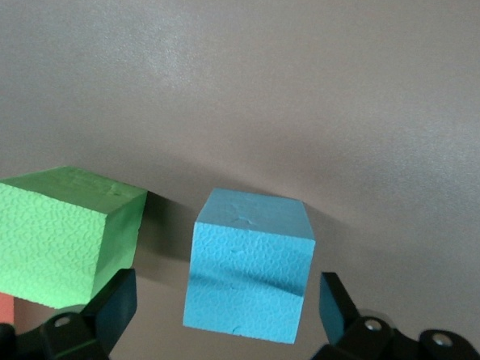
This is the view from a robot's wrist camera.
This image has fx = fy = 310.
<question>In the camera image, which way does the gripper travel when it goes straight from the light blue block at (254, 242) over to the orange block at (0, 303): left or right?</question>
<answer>left</answer>
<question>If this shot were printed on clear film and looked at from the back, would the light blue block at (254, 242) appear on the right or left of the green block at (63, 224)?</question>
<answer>left</answer>
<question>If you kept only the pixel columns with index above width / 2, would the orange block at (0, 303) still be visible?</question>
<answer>no</answer>
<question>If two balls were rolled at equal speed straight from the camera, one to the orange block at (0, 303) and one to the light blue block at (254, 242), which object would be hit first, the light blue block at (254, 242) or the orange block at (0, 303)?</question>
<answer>the light blue block</answer>
